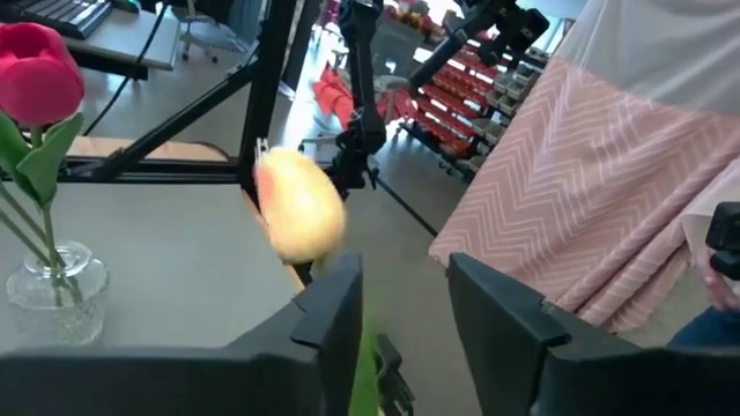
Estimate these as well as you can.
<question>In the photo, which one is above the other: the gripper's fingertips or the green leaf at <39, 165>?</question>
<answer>In the photo, the green leaf at <39, 165> is above the gripper's fingertips.</answer>
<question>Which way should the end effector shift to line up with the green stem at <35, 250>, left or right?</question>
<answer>Left!</answer>
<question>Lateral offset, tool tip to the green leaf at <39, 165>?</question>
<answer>Maybe 0.202 m to the left.</answer>
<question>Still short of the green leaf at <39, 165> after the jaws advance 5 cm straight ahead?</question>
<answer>Yep</answer>
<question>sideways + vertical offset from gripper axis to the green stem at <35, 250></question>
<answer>Shift 0.283 m to the left and 0.076 m down.</answer>
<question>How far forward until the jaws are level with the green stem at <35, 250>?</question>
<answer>0.173 m along the approach axis.</answer>
